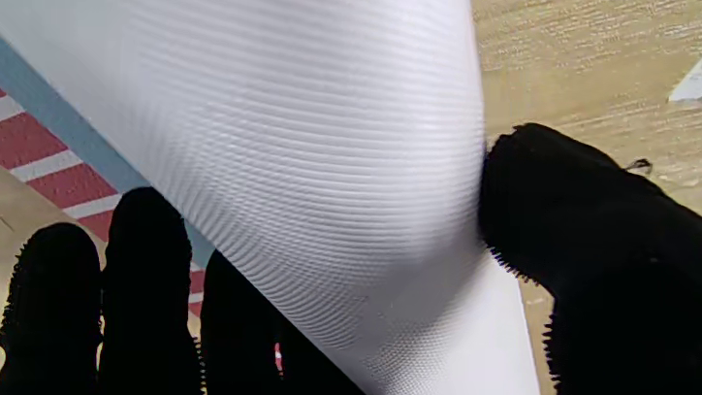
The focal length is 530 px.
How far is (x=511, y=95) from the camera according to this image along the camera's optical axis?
0.120 metres

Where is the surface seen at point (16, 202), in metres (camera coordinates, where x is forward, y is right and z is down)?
(0.142, -0.094, 0.001)

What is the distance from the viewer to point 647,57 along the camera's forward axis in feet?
0.370

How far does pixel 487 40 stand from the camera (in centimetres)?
10.8

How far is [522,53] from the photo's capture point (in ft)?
0.363

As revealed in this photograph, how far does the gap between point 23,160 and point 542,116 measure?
0.127 m

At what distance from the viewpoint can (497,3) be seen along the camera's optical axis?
101 mm

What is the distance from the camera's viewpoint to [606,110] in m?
0.124

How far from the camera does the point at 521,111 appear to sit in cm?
12.3

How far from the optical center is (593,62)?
0.113 metres

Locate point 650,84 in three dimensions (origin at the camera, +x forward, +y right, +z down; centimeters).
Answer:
(11.8, 6.3, -2.4)

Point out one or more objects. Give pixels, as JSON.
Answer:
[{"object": "roll", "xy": [284, 95]}]
